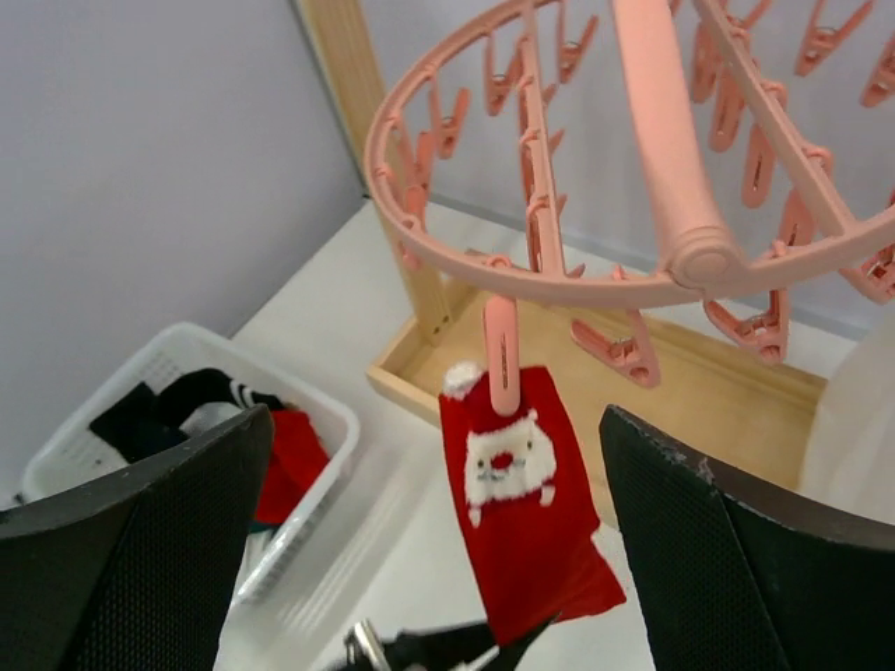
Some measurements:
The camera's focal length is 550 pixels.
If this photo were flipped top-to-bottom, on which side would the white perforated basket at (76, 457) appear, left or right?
left
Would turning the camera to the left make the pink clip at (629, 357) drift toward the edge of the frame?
yes
